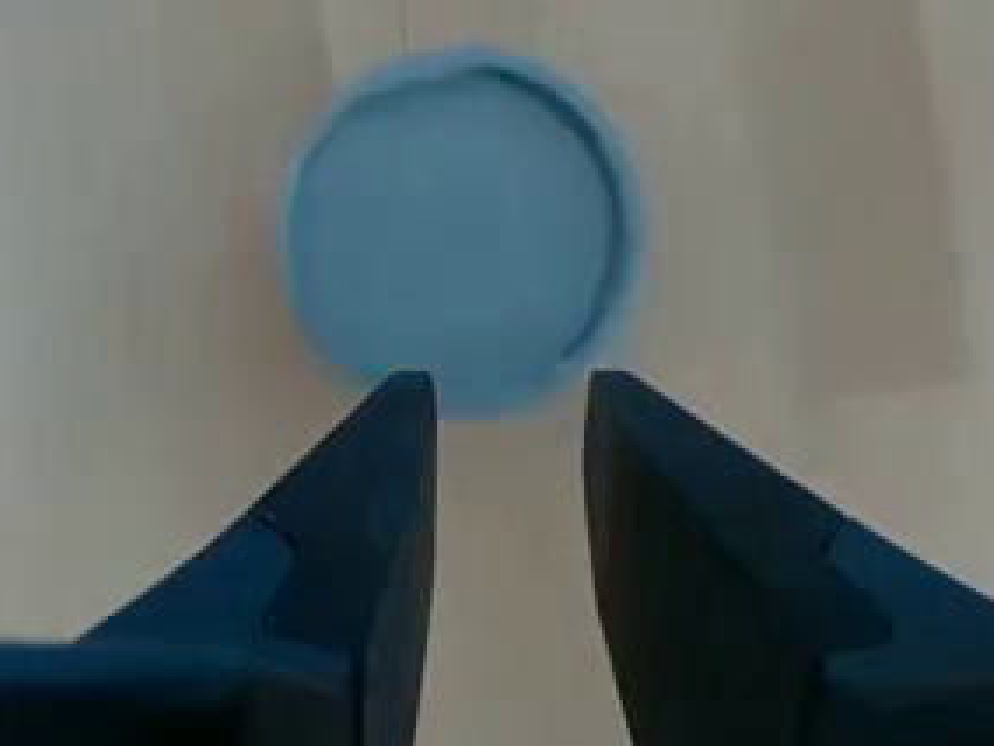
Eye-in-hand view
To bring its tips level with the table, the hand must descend 141 millimeters.
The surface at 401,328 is 55 millimeters above the table.
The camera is 250 millimeters above the table.
